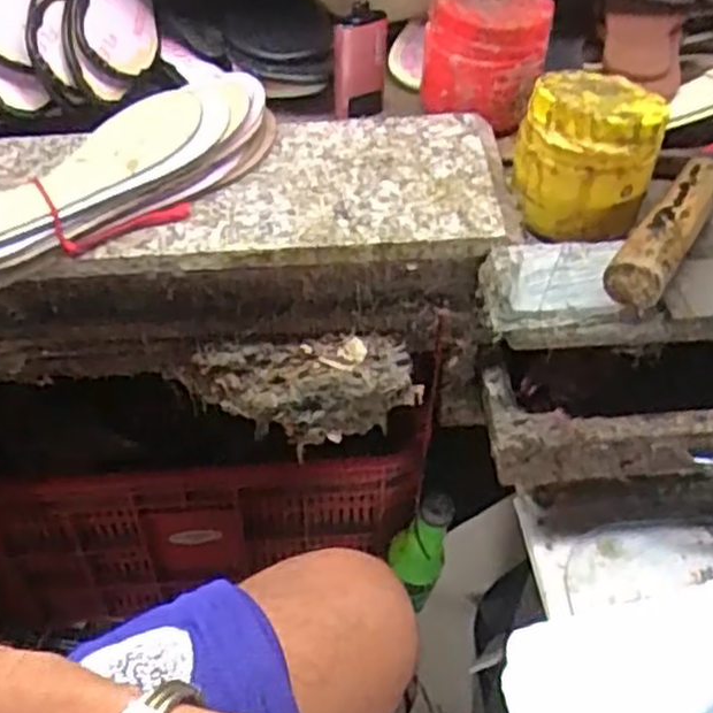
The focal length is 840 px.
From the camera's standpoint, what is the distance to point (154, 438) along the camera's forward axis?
2.924 feet

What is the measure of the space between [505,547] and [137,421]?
0.413 meters

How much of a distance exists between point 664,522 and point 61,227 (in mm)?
479

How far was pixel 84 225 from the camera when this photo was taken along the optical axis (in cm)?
57.7

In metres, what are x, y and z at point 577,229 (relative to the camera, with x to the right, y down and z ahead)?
(0.160, -0.092, 0.612)

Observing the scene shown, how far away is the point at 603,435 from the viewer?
583mm

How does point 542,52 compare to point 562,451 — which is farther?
point 542,52

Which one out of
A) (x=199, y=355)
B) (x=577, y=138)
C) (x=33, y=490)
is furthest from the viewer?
(x=33, y=490)

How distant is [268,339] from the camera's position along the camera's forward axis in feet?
2.066

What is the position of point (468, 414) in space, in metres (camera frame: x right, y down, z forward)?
(0.093, 0.048, 0.707)

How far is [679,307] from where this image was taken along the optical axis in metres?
0.570

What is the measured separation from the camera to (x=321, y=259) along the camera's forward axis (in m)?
0.590

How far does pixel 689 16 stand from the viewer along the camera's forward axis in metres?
0.832

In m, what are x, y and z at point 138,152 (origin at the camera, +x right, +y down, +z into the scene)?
(-0.156, -0.146, 0.593)

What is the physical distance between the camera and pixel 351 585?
0.528 m

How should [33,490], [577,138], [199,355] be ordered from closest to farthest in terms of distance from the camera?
1. [577,138]
2. [199,355]
3. [33,490]

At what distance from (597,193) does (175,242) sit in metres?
0.294

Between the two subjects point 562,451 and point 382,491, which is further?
point 382,491

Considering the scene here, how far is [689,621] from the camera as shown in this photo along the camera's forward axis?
1.817 ft

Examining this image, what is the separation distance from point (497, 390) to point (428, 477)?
0.308m

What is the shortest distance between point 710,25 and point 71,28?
1.990 feet

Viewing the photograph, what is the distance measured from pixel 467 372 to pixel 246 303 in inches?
7.24
